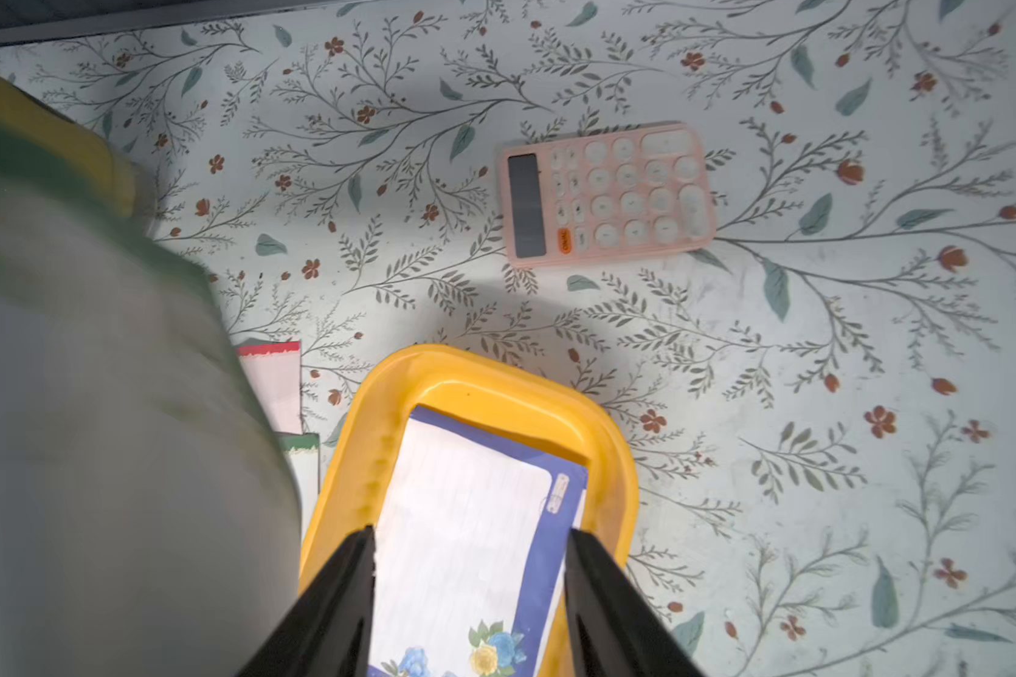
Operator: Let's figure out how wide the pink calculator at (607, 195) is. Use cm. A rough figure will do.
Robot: The pink calculator at (607, 195): about 9 cm.
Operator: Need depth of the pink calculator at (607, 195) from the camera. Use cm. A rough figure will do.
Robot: 29 cm or so.
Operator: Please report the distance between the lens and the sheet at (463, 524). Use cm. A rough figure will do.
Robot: Somewhere near 27 cm.
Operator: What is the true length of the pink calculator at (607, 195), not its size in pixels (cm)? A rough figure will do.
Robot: close to 14 cm
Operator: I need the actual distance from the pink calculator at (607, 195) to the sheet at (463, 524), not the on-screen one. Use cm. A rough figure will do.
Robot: Best guess: 23 cm.
